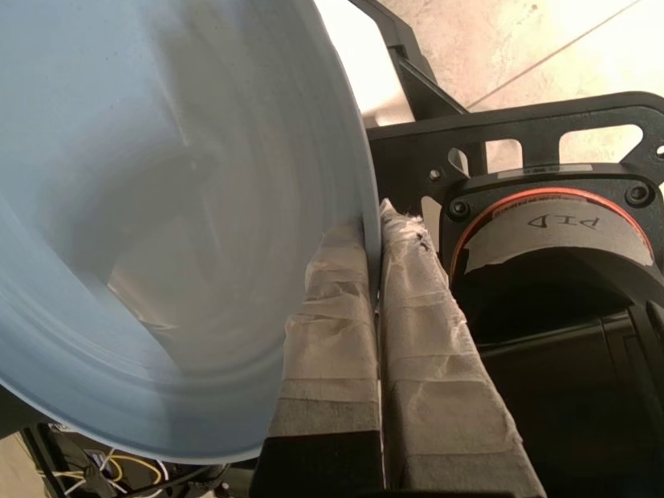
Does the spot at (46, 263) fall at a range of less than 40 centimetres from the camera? Yes
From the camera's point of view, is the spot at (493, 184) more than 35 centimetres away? No
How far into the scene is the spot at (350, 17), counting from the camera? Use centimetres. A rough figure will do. 45 centimetres
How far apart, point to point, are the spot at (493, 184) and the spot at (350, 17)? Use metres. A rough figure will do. 0.27 metres
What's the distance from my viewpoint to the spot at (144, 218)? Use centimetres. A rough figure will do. 19 centimetres
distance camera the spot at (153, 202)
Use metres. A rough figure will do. 0.18 metres
